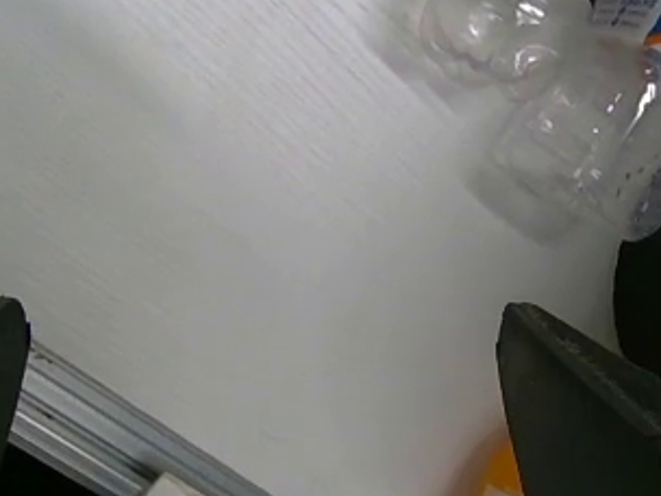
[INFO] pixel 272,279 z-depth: 388 mm
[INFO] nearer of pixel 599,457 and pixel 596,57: Pixel 599,457
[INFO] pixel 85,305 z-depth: 366 mm
